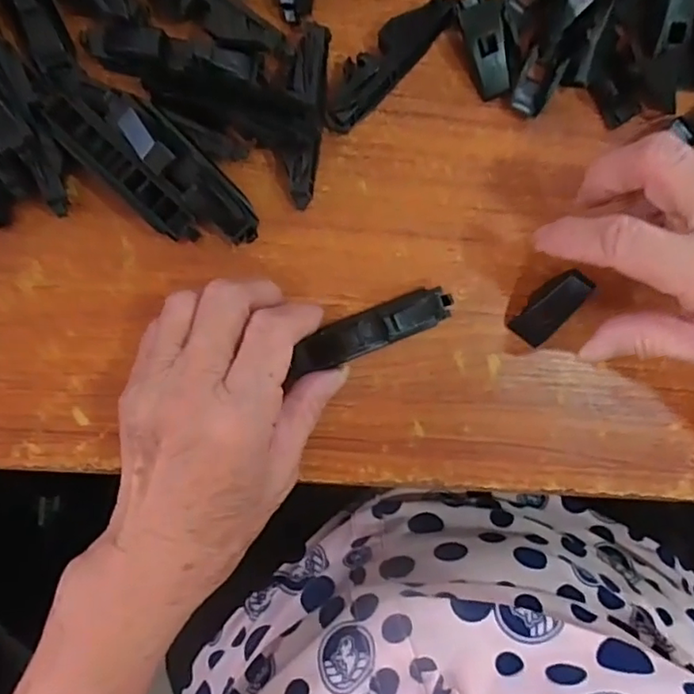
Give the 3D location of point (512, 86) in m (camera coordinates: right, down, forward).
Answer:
(0.080, -0.125, 0.283)

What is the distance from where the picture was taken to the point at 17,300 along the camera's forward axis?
0.269m

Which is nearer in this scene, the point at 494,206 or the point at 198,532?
the point at 198,532

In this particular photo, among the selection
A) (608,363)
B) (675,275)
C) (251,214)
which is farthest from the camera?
(608,363)

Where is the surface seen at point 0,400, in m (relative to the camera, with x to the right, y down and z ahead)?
(-0.158, 0.024, 0.270)

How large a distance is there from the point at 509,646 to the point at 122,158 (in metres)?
0.272

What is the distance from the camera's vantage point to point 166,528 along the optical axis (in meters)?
0.228

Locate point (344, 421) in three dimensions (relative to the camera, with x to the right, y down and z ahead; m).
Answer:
(-0.001, 0.036, 0.287)

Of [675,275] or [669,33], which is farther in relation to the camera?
[669,33]

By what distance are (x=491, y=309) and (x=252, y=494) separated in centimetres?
14.6

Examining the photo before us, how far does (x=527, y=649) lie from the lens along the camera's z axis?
0.846 feet

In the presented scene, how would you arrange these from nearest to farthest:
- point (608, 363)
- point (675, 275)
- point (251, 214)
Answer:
point (675, 275) → point (251, 214) → point (608, 363)

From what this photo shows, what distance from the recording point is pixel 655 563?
1.297ft

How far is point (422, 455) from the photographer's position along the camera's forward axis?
11.38 inches

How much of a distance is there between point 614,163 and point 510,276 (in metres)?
0.071

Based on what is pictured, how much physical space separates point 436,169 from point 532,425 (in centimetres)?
13.5

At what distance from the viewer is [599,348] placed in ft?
0.833

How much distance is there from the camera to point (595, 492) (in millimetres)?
298

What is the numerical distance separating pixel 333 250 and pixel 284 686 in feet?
0.682

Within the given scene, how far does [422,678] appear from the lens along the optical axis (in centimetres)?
25.2

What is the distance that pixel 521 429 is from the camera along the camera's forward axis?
295 mm

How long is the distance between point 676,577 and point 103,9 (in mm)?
465

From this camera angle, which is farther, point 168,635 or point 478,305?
point 478,305
